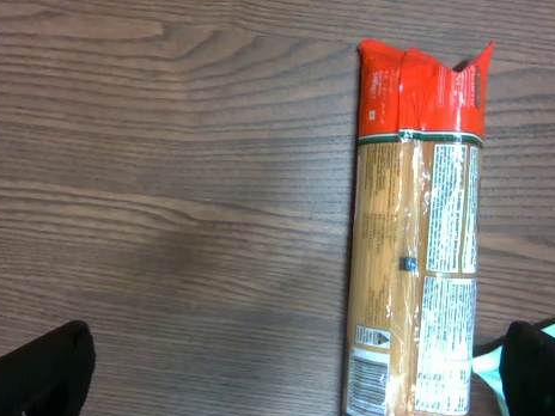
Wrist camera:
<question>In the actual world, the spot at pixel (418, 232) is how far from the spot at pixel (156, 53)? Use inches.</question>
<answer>8.5 inches.</answer>
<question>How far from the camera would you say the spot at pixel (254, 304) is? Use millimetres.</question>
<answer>274 millimetres.</answer>
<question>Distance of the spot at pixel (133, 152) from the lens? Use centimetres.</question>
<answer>27.8 centimetres.</answer>
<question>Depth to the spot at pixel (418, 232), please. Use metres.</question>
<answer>0.226 metres.</answer>
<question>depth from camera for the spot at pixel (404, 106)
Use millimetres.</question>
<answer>235 millimetres.</answer>
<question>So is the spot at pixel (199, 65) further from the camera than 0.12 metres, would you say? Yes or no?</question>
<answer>Yes.</answer>
